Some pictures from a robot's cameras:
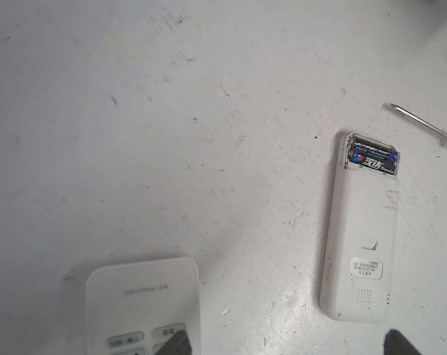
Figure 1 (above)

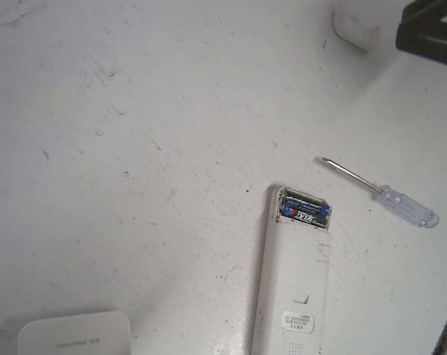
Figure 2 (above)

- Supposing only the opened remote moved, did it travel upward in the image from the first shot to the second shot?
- no
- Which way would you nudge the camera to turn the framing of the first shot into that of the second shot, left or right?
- right
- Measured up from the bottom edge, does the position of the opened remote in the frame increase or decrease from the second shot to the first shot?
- increase
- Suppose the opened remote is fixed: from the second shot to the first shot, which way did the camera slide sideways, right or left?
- left
